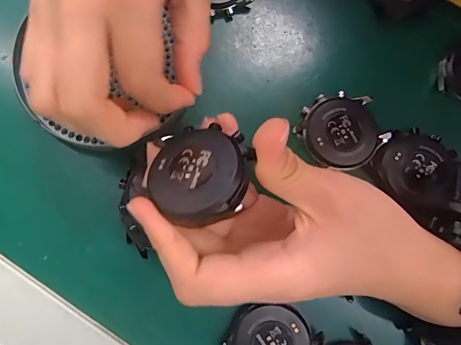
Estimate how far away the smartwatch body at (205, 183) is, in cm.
17.0
